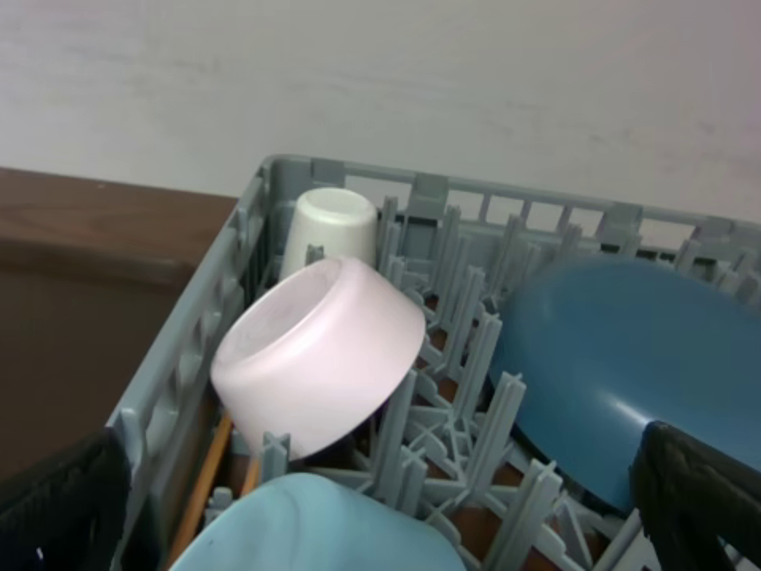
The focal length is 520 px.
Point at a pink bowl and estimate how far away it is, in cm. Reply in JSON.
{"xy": [321, 357], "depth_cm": 22.5}
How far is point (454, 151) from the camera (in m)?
0.587
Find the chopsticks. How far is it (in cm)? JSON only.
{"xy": [205, 468], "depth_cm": 25.9}
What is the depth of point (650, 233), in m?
0.506
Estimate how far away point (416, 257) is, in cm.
49.6
